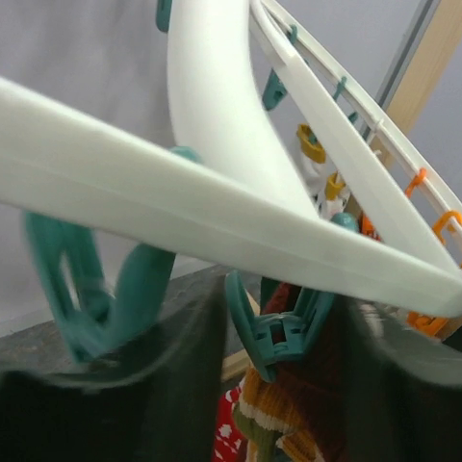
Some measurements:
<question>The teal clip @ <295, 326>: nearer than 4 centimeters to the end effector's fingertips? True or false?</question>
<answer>True</answer>
